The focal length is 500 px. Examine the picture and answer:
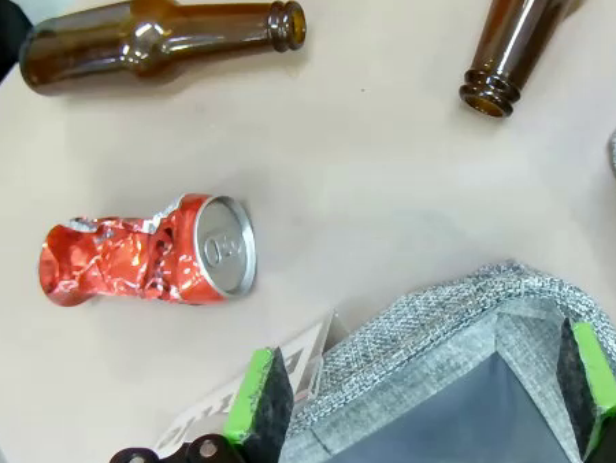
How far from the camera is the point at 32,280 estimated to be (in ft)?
1.057

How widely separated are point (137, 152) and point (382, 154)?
0.502 ft

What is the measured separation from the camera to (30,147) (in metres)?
0.332

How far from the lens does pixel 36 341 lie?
0.319 metres

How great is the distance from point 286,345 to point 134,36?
0.185m

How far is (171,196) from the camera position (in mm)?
286

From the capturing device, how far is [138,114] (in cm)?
29.9

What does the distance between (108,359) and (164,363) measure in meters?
0.045

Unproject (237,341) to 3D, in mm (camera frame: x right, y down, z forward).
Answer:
(-39, 60, 266)

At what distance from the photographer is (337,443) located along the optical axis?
0.238 metres

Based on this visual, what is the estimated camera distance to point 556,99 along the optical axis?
0.721 feet

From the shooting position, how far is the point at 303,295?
0.256m

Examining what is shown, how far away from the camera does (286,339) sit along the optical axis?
0.844 ft

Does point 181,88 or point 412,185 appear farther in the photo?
point 181,88

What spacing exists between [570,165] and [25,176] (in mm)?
360

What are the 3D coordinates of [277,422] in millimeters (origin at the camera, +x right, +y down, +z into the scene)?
(-8, 48, 119)

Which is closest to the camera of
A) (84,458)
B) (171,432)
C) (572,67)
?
(572,67)

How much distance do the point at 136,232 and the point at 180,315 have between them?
0.185ft

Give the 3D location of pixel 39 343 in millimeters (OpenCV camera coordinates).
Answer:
(-195, 81, 318)

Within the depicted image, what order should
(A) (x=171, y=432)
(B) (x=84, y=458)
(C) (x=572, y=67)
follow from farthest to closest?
(B) (x=84, y=458) → (A) (x=171, y=432) → (C) (x=572, y=67)

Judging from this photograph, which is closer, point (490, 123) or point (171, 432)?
point (490, 123)

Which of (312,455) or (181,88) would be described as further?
(181,88)

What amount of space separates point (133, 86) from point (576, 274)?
0.283 m
